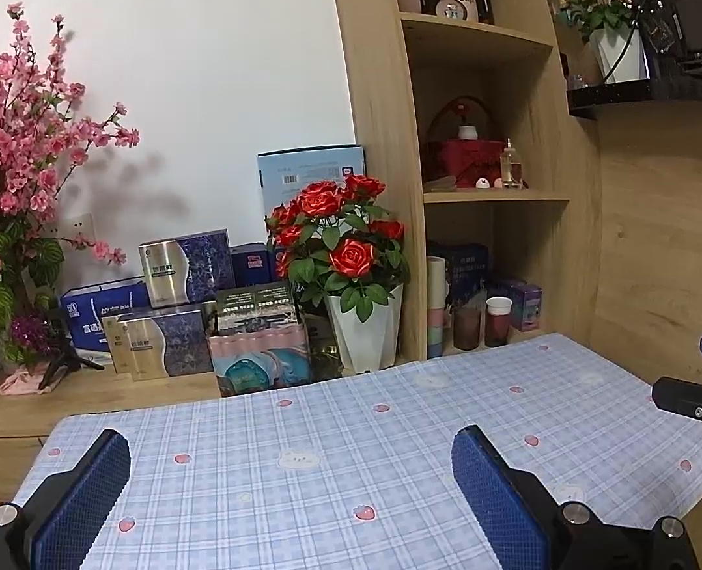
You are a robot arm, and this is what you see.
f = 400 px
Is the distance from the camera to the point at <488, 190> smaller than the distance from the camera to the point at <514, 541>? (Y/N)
N
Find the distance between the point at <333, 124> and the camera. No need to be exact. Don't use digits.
one hundred five centimetres
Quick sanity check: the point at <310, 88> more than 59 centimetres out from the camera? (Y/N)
Y
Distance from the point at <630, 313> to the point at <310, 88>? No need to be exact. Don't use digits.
one hundred two centimetres
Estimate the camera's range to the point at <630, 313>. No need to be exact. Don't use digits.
eighty-three centimetres
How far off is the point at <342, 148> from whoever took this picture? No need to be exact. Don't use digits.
ninety-nine centimetres
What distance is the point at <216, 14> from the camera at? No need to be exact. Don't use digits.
eighty-nine centimetres
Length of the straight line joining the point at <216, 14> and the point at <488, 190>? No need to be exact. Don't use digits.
eighty-six centimetres
